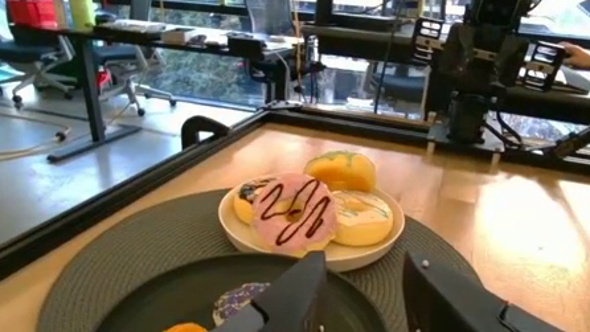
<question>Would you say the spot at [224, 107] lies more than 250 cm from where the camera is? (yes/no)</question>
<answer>yes</answer>
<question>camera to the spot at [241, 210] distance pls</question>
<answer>44.3 cm</answer>
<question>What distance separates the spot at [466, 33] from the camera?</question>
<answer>53.2 cm</answer>
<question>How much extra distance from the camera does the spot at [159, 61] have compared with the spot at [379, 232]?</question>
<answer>312.5 cm</answer>
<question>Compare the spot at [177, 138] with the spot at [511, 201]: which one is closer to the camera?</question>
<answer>the spot at [511, 201]</answer>
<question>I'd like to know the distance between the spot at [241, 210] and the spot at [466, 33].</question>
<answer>35.4 cm</answer>
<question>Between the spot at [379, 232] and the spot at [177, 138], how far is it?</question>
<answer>266.7 cm</answer>
